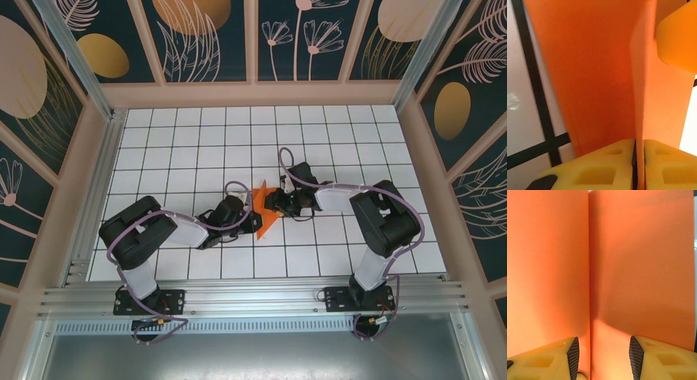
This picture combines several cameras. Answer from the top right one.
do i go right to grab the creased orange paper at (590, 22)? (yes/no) No
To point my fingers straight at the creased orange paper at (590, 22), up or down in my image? That's a move up.
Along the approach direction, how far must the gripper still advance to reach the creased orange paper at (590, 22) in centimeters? 2.6 cm.
